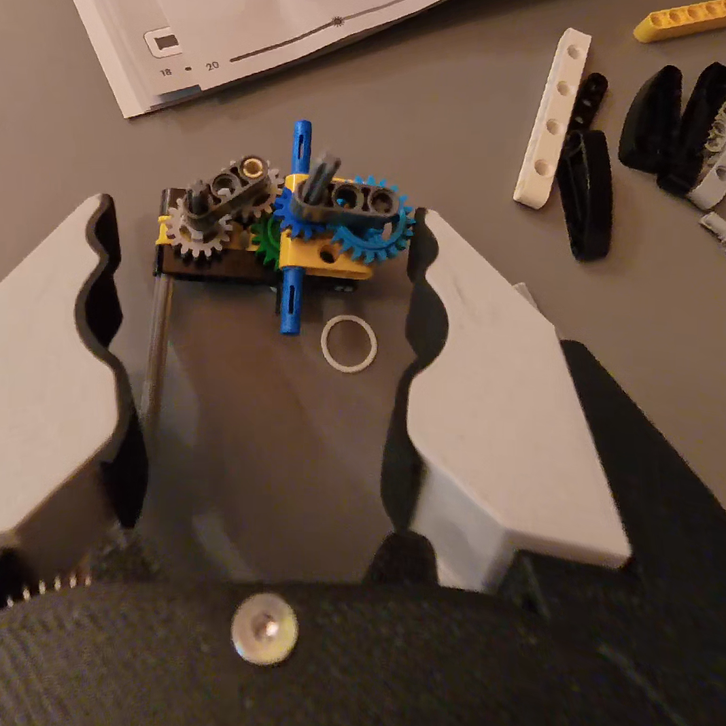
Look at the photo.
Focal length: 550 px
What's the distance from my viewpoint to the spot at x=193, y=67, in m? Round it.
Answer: approximately 0.15 meters
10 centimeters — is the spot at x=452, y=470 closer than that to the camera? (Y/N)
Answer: Y
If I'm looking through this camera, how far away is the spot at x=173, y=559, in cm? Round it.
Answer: approximately 14 centimeters
